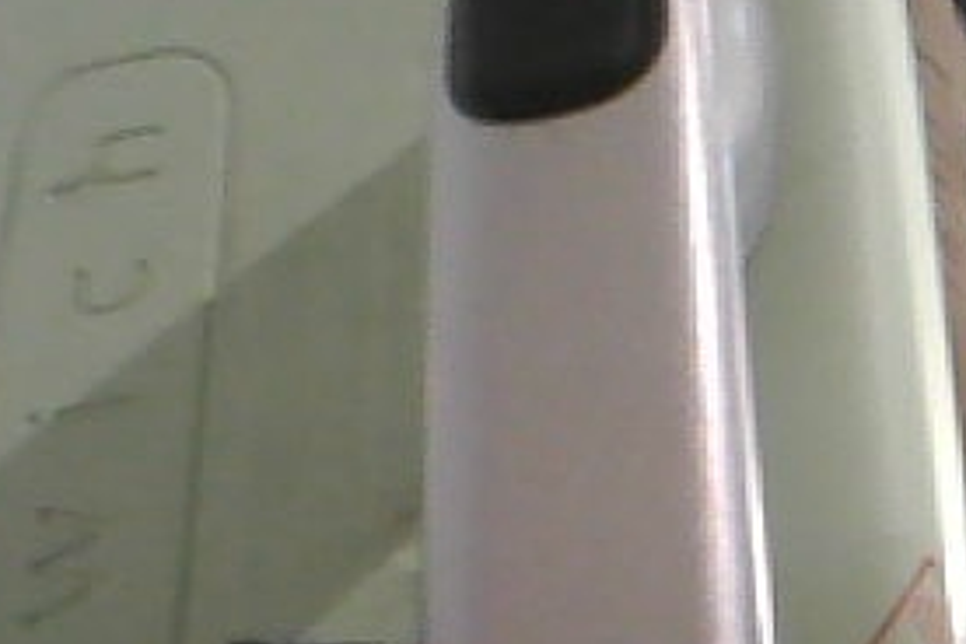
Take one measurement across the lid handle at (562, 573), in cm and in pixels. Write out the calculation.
Real size ~ 2.0 cm
Edges: (427, 577), (766, 567)
Size in the image = sqrt((766 - 427)**2 + (577 - 567)**2) = 339 px
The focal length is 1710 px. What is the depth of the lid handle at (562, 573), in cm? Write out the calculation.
Distance from the camera = focal length * real size / size in the image = 1710 * 2.0 / 339 = 10.1 cm
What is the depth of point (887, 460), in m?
0.13
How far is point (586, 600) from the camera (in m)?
0.10
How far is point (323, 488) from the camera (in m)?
0.15
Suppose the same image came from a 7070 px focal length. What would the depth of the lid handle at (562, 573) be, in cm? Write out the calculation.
Distance from the camera = focal length * real size / size in the image = 7070 * 2.0 / 339 = 41.7 cm
